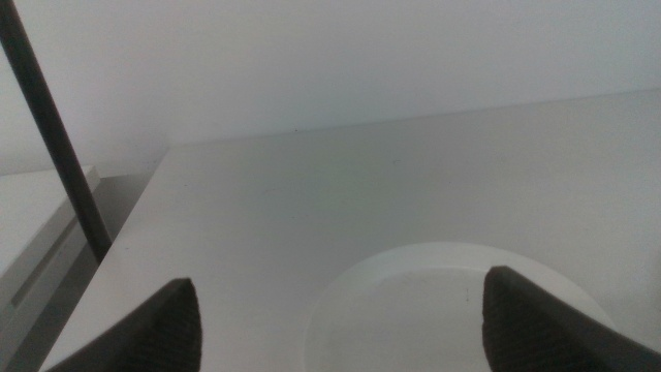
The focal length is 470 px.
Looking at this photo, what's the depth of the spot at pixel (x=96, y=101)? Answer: Approx. 63.1 cm
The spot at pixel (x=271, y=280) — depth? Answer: Approx. 37.7 cm
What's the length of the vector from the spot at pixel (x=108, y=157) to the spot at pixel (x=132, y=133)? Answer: Approx. 5.5 cm
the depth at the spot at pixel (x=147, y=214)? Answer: Approx. 50.0 cm
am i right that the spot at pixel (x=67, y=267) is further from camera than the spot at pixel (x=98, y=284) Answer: Yep
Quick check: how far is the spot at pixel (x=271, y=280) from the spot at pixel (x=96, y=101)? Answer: Approx. 41.6 cm
